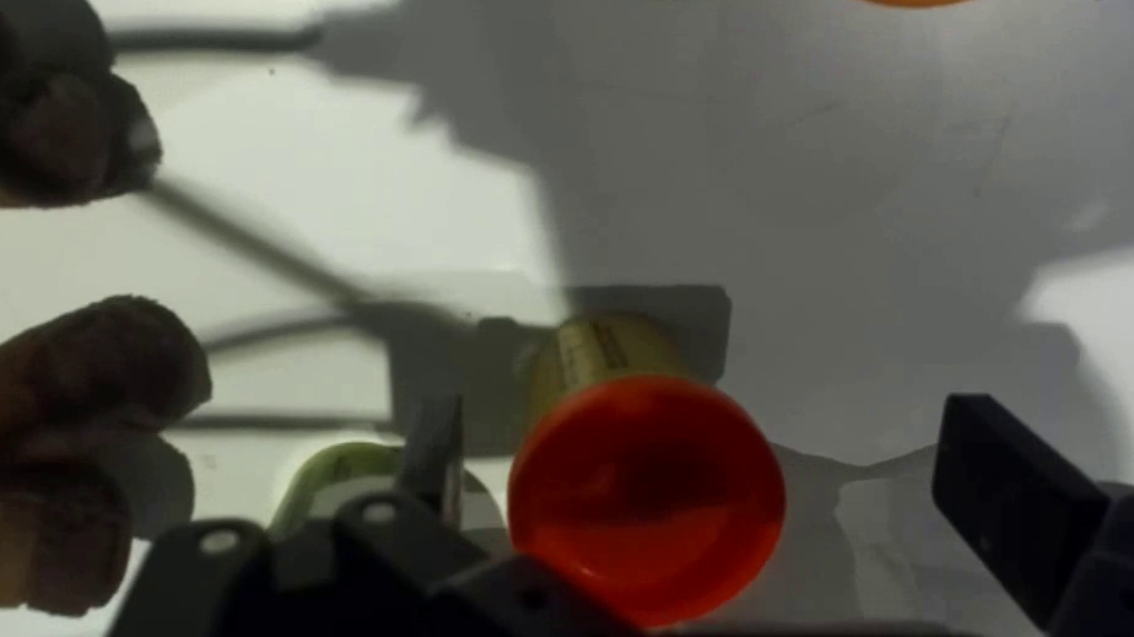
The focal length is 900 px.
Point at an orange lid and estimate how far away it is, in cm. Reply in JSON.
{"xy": [647, 490], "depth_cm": 16.6}
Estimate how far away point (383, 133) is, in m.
0.191
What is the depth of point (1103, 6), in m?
0.189
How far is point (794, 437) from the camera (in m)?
0.226
